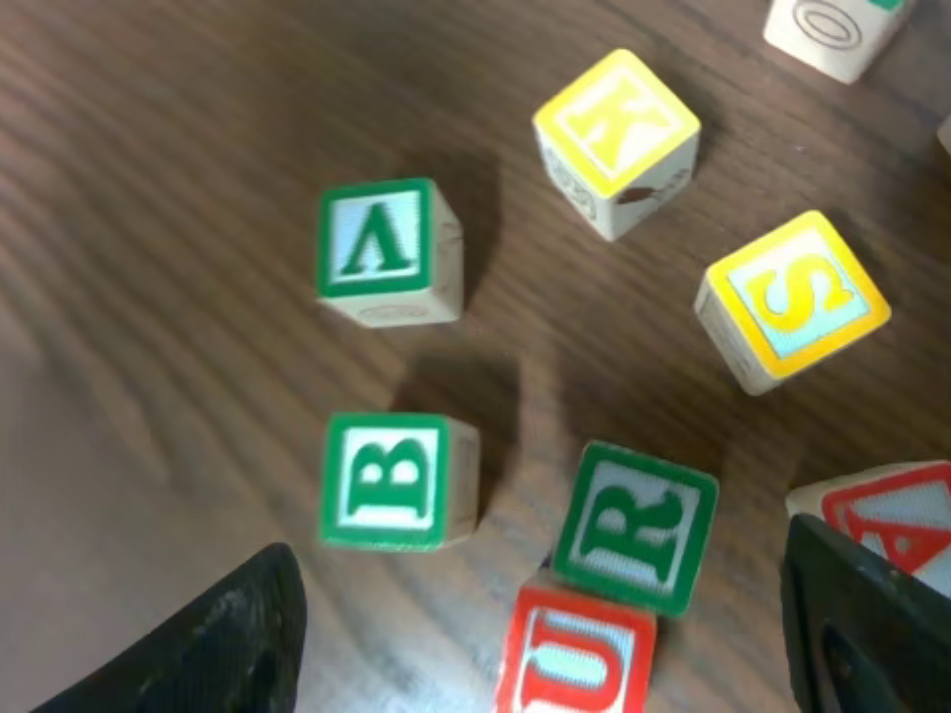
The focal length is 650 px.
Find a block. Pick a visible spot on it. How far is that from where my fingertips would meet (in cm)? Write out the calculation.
Where the fingertips would meet: at (523, 589), depth ~ 9.5 cm
Block: at (617, 127), depth ~ 15.5 cm
Ahead = object depth - fingertip depth = 15.5 - 9.5 = 6.0 cm
Right of the fingertips ~ 2.3 cm
Down from the fingertips ~ -9.0 cm
Total distance = sqrt(ahead**2 + right**2 + down**2) = sqrt(6.0**2 + 2.3**2 + (-9.0)**2) = 11.1 cm
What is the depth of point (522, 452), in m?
0.174
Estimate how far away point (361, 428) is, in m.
0.151
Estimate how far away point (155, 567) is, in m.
0.184
